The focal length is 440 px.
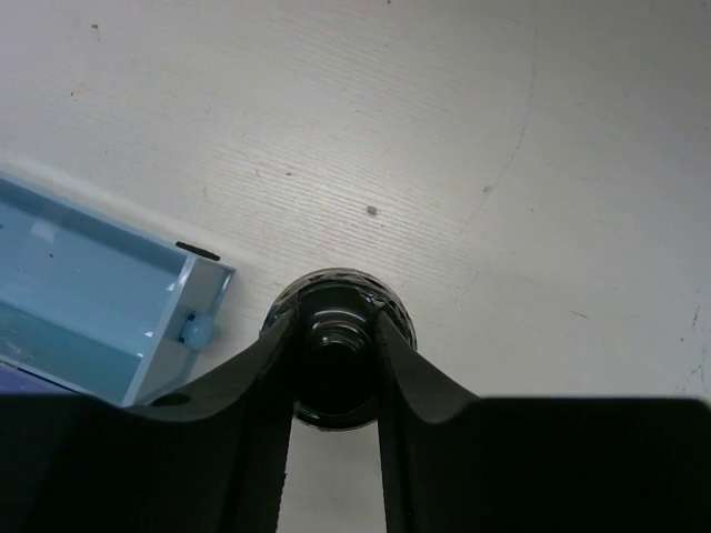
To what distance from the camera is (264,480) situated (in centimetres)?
9.0

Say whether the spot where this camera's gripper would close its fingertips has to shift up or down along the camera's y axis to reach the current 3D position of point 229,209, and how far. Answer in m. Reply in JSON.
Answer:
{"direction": "up", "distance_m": 0.055}

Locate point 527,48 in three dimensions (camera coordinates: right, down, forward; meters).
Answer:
(0.111, -0.146, 0.280)

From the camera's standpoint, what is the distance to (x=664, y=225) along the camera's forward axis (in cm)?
27.6

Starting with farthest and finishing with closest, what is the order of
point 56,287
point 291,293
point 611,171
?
1. point 611,171
2. point 56,287
3. point 291,293

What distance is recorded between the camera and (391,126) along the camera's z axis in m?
0.273

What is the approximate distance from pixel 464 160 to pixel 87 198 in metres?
0.233

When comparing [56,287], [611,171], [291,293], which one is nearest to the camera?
[291,293]

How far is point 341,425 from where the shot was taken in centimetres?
13.8

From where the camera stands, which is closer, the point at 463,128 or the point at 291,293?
the point at 291,293

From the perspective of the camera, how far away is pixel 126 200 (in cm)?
26.2

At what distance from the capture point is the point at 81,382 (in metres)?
0.192

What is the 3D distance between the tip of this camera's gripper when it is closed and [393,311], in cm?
2.2

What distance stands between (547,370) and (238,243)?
0.205 m

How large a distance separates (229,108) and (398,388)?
9.40 inches

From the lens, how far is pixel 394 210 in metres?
0.269

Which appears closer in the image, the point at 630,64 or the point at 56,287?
the point at 56,287

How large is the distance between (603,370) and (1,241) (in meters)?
0.372

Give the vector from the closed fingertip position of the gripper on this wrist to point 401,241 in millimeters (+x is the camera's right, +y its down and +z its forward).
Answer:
(34, -36, 119)

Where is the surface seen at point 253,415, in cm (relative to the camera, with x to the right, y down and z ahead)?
(-1.9, 2.7, 8.1)

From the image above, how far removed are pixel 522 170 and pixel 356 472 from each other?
8.38 inches

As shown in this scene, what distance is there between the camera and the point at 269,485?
9.5 centimetres

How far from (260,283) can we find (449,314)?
0.382 feet

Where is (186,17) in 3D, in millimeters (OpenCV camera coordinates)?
(-107, -161, 271)

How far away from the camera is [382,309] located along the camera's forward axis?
151mm

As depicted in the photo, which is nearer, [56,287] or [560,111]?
[56,287]

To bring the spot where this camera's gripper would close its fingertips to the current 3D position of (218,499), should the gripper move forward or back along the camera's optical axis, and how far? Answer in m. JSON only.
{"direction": "back", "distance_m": 0.084}
